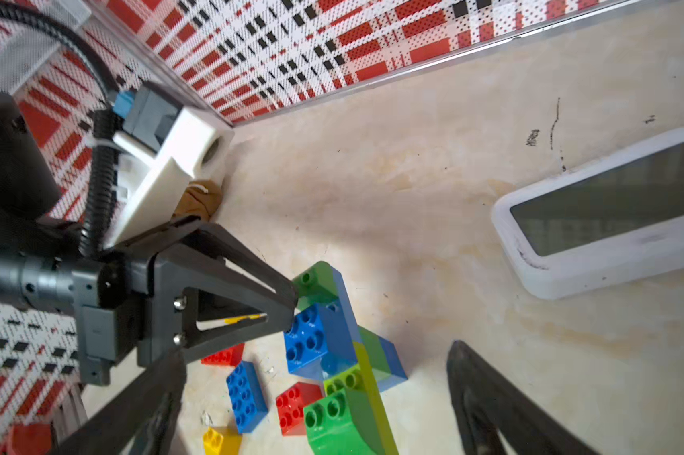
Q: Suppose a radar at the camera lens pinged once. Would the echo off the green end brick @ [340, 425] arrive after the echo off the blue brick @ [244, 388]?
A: no
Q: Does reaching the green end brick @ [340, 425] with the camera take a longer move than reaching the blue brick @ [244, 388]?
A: no
